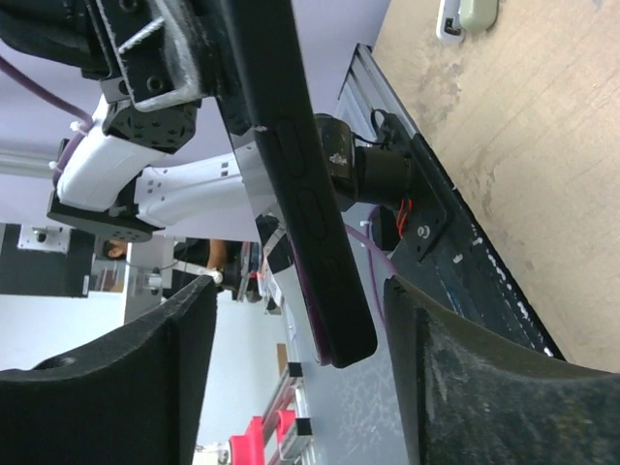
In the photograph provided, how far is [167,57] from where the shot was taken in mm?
163

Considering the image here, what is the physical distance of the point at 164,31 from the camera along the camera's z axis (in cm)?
15.6

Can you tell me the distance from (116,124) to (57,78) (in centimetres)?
42.4

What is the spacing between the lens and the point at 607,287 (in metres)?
0.26

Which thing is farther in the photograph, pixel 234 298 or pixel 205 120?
pixel 234 298

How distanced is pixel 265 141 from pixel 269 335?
3139 mm

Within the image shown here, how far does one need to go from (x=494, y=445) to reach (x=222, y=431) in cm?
294.7

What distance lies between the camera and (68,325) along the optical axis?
9.161ft

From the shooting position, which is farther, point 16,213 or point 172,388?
point 16,213

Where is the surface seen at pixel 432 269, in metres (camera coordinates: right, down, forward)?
(0.124, 0.038, 0.426)

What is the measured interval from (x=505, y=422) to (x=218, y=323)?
10.495 feet

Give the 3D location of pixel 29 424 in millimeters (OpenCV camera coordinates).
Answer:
(-35, 24, 51)

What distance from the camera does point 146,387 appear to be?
0.267 ft

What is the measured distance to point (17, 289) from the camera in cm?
109.6

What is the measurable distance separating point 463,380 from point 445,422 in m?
0.02

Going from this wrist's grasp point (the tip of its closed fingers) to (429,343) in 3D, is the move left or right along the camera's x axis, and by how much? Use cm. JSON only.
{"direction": "right", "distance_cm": 3.1}

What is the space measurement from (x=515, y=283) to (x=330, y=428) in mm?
458

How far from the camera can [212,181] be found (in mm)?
456

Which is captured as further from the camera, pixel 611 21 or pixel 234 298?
pixel 234 298

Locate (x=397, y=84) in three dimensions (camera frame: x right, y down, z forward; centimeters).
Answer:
(11.2, -18.9, 54.3)

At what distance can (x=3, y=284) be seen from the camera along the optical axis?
1.09m

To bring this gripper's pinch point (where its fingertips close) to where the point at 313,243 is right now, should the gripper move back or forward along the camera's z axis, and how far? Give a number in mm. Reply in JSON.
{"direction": "back", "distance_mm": 61}

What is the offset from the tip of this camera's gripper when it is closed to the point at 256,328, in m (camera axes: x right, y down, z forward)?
(-0.398, 0.701, 2.973)

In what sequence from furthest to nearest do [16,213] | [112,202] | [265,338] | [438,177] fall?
1. [265,338]
2. [16,213]
3. [112,202]
4. [438,177]

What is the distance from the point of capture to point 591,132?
0.905 ft

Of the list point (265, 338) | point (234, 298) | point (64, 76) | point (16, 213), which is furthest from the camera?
point (265, 338)

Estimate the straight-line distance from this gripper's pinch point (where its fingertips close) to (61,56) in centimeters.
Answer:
21.4
